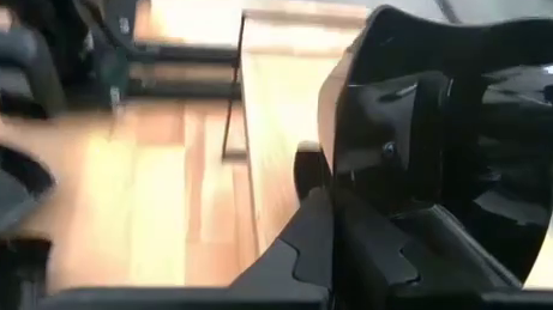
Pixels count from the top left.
in the picture how much farther away the spot at pixel x=194, y=72 is than the spot at pixel x=158, y=177
Give it in centimeters.
=> 6.7
For this photo, is the spot at pixel x=18, y=231 or the spot at pixel x=370, y=274 closer to the camera?
=> spot at pixel x=370, y=274
Is it the spot at pixel x=391, y=243 or the spot at pixel x=103, y=44 that's farther from the camera?
=> spot at pixel x=103, y=44
Tell me the distance from the viewpoint to the spot at pixel x=74, y=128. Give it in centimeters.
=> 39.5
Based on this photo, what's the distance between the spot at pixel x=194, y=72 and the spot at pixel x=103, y=44 (centimeters)?
=> 9.9
